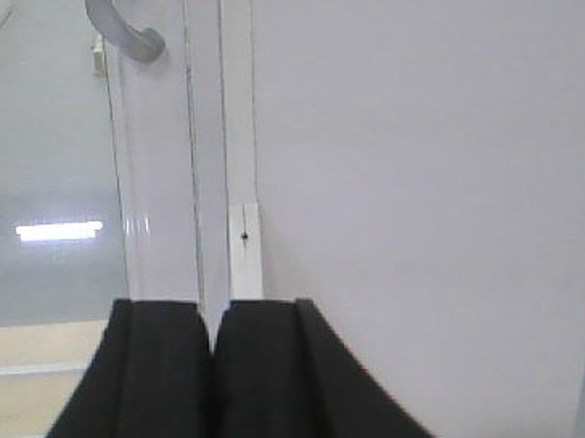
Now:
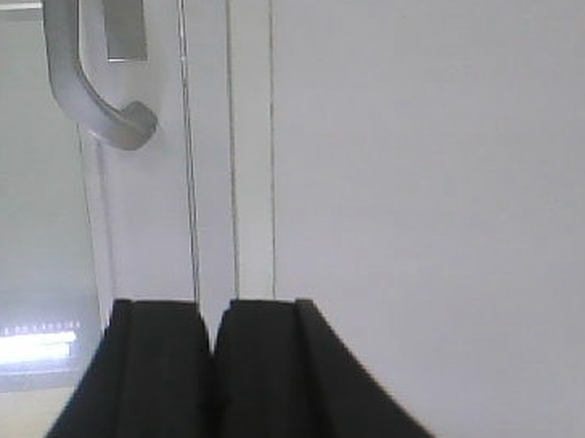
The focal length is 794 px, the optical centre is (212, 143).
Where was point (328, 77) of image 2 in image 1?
[296, 11]
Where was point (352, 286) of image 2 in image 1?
[318, 182]
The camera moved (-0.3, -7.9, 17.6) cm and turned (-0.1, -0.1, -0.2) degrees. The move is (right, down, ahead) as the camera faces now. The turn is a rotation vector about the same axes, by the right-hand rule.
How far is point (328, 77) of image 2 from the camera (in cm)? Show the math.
In image 1: (296, 11)
Lens distortion: small
Without the rotation = (296, 11) rotated by (0.1, 0.1, 0.2) degrees = (298, 10)
Shift in y = 10 − 77 = -67 px
Pixels from centre = 10 − 143 = -133 px
Depth = (focal length × move down − pixels from centre × move ahead) ÷ shift = (794 × (-7.9) − (-133) × 17.6) ÷ (-67) = (-6272.6 − (-2340.8)) ÷ (-67) = -3931.8 ÷ (-67) = 58.7 cm
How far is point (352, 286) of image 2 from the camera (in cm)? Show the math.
In image 1: (318, 182)
Lens distortion: small
Without the rotation = (318, 182) rotated by (0.1, 0.1, 0.2) degrees = (319, 181)
Shift in y = 181 − 286 = -105 px
Pixels from centre = 181 − 143 = 38 px
Depth = (focal length × move down − pixels from centre × move ahead) ÷ shift = (794 × (-7.9) − 38 × 17.6) ÷ (-105) = (-6272.6 − 668.8) ÷ (-105) = -6941.4 ÷ (-105) = 66.1 cm
